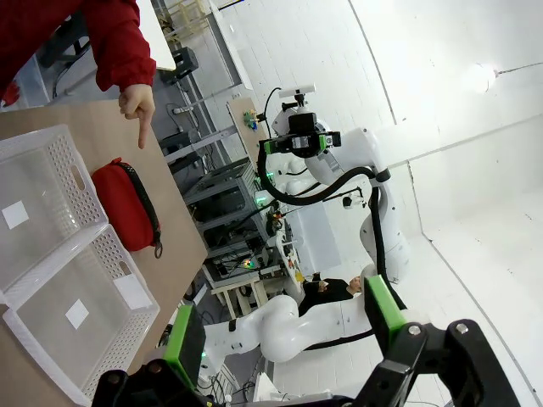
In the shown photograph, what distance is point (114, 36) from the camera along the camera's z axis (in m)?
0.461

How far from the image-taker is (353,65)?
3520 millimetres

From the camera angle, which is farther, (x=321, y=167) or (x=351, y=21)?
(x=351, y=21)

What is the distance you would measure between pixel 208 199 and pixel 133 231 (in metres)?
2.255

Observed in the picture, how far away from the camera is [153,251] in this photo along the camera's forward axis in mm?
775

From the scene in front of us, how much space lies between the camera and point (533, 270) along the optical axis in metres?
2.431

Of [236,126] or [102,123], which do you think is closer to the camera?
[102,123]

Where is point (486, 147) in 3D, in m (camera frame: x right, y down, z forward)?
(3.026, -0.876, 3.575)

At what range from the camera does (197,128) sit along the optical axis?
3.868 meters

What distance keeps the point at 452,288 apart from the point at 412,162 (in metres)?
1.770

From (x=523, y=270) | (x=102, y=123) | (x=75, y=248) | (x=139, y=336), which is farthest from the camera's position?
(x=523, y=270)

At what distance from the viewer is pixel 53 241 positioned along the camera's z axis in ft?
1.500

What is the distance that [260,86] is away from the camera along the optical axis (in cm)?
378.1

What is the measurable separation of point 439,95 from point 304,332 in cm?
384.0

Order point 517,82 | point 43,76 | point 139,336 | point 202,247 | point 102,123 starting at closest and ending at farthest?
point 139,336
point 102,123
point 202,247
point 43,76
point 517,82

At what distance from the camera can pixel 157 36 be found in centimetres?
119.3

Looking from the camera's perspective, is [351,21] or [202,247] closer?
[202,247]

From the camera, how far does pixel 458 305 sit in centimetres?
267.3

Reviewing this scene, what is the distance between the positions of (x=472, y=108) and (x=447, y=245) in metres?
1.895

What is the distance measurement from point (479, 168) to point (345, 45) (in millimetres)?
2540

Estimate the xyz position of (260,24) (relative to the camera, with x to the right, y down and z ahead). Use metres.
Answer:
(-0.165, -2.371, 3.470)

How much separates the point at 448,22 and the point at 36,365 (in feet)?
15.289

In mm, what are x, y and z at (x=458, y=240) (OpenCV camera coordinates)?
(2486, 422, 3605)
